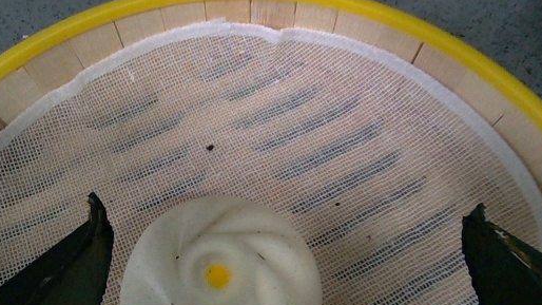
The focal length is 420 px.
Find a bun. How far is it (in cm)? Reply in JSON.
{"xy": [219, 298], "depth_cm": 10.3}
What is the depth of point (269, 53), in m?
0.174
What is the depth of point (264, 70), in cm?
17.8
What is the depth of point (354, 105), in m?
0.169
